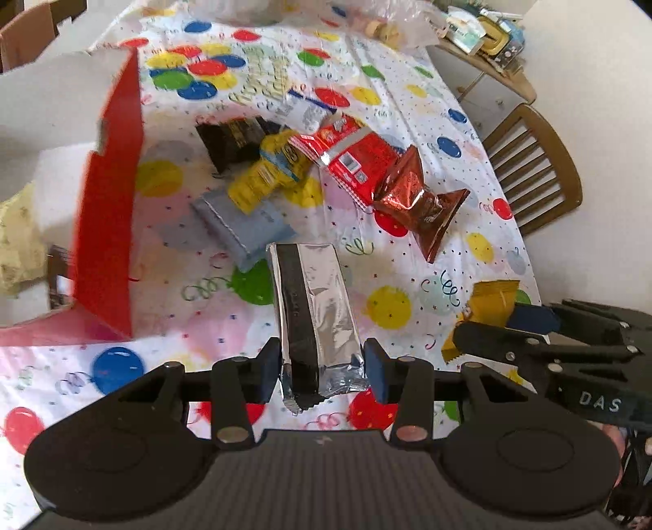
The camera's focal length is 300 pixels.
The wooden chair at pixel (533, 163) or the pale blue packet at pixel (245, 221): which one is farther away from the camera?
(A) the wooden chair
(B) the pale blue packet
(A)
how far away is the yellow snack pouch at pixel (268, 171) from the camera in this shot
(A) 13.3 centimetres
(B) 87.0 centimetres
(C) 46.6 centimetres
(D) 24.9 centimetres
(D)
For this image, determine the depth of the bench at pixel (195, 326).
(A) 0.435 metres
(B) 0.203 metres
(B)
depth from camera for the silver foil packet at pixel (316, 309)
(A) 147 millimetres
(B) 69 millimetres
(A)
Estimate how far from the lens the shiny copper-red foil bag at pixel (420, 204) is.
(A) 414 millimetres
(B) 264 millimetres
(B)
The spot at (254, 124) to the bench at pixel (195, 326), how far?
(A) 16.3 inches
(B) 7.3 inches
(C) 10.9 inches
(B)
